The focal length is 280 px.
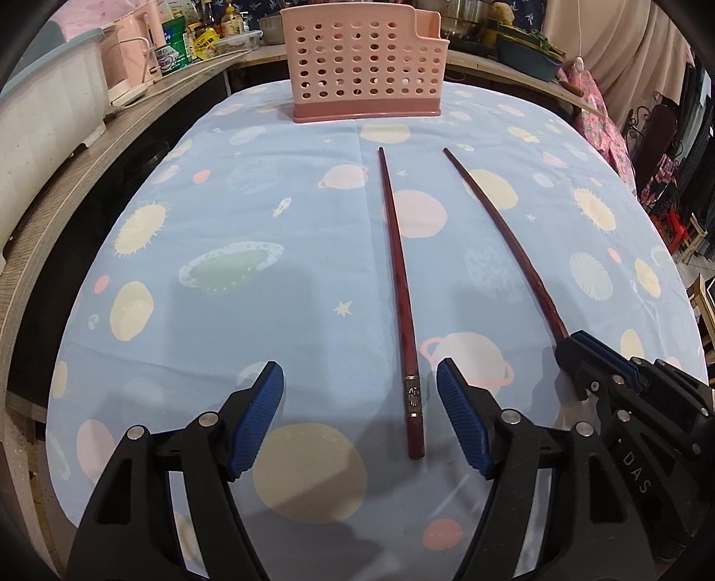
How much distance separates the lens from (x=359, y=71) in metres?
0.229

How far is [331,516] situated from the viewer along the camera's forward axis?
0.092m

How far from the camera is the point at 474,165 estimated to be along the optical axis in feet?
0.727

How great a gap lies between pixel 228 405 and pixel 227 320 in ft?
0.241

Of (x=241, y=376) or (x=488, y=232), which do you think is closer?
(x=241, y=376)

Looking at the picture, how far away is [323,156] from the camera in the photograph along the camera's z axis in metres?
0.225

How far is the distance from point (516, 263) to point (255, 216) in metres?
0.187

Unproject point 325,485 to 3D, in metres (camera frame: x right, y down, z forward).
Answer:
(-0.015, 0.089, 0.101)

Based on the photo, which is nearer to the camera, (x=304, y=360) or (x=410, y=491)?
(x=410, y=491)

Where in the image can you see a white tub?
(48, 103)

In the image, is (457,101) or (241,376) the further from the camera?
(457,101)

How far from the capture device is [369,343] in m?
0.138

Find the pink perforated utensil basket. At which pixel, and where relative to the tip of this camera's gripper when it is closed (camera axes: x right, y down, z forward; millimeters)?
(367, 67), offset (10, -274, 94)

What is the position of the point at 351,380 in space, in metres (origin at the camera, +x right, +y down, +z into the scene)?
(-0.004, 0.044, 0.128)

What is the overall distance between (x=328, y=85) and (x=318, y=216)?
181 millimetres

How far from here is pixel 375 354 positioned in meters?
0.135

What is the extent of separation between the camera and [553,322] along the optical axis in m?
0.140

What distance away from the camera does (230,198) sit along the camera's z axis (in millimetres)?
200

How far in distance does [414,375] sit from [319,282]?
0.241ft
